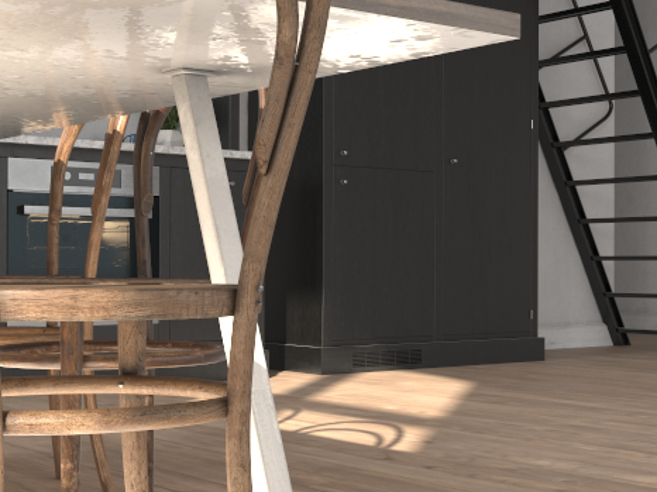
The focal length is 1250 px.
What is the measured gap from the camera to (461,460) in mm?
3032

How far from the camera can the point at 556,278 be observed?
7.23 m

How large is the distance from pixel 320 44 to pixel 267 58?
439 millimetres

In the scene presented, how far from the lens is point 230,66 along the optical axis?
176cm

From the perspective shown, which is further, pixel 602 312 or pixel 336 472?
pixel 602 312

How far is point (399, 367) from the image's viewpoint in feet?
18.7

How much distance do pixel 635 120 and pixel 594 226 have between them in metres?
2.19

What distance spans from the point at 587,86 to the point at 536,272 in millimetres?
1653

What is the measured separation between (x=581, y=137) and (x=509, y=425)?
388cm

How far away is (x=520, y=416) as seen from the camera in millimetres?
3917

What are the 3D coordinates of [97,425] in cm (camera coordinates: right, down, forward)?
(-21, 16, 114)

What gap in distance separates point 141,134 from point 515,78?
4.13 meters

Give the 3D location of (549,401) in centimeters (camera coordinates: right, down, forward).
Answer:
(78, 55, 437)

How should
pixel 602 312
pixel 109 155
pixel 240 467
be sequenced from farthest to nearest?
pixel 602 312 > pixel 109 155 > pixel 240 467

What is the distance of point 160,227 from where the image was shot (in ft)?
16.4

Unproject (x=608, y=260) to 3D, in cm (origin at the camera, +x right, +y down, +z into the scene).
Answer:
(163, 8, 719)

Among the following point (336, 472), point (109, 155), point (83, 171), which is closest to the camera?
point (109, 155)

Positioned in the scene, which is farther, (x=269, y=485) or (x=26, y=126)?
(x=26, y=126)

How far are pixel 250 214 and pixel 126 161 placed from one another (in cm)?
295

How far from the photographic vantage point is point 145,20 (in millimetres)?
1432

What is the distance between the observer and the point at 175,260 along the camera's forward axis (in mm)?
5033

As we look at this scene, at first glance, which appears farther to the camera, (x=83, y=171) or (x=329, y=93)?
(x=329, y=93)

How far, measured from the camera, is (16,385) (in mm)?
1478
